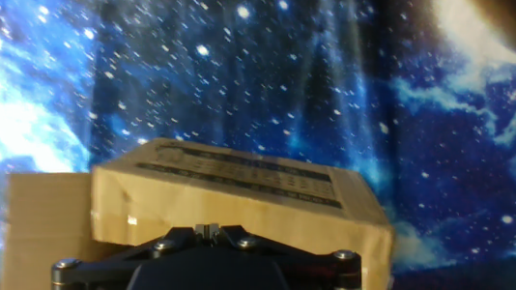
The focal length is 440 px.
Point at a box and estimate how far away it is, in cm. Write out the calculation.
Location: (178, 183)
Opposite edges: (93, 181), (393, 236)
Size in pixels = √((393 - 93)² + (236 - 181)²) = 305 px
Real size ≈ 20.2 cm
Distance = focal length · real size / size in pixels = 440 · 20.2 / 305 = 29.1 cm
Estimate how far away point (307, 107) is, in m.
0.410
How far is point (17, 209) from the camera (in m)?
0.282
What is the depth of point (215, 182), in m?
0.317
